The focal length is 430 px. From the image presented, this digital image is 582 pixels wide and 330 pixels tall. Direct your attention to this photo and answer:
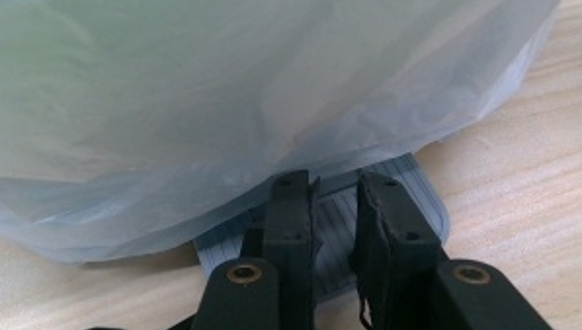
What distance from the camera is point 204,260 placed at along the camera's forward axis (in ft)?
0.365

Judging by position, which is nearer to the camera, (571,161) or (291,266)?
(291,266)

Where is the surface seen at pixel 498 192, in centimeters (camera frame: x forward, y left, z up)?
(14.0, -7.0, -0.9)

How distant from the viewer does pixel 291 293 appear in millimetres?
75

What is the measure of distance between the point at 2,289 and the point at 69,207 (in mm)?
66

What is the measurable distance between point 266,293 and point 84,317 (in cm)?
8.3

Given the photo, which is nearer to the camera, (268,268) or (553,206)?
(268,268)

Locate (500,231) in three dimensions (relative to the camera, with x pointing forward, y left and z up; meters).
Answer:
(0.131, -0.066, -0.021)

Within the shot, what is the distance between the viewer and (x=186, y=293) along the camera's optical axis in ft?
0.394

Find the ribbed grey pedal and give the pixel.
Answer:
[413,178]

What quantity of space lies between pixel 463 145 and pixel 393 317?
0.313 ft

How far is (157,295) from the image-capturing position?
122mm

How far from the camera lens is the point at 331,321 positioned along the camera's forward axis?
0.112 meters

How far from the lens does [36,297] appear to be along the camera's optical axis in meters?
0.123

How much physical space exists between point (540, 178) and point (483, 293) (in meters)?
0.100

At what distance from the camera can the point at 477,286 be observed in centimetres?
6.4

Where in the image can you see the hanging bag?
(180, 73)

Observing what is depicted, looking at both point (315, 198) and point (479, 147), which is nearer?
point (315, 198)

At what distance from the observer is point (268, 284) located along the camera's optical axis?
0.065m
